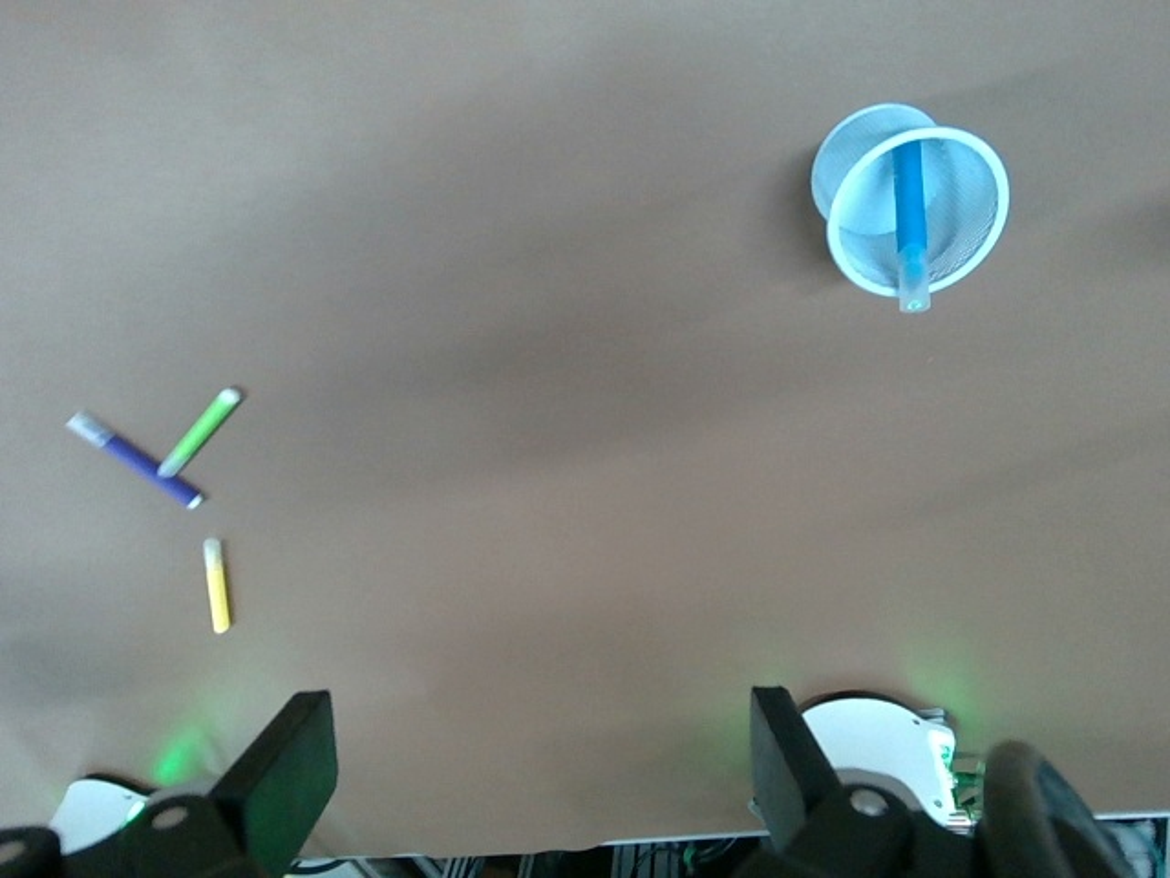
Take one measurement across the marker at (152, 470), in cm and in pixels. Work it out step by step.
Real span: about 13.6 cm
Edge pixels: (73, 417), (199, 502)
Span in pixels = sqrt((199 - 73)^2 + (502 - 417)^2) = 152 px
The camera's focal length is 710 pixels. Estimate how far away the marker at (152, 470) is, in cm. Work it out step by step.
Depth = focal length * real span / span in pixels = 710 * 13.6 / 152 = 63.5 cm
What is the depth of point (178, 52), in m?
0.472
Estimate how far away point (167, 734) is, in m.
0.948
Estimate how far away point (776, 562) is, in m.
0.635
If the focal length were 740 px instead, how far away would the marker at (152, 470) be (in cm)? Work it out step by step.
Depth = focal length * real span / span in pixels = 740 * 13.6 / 152 = 66.2 cm
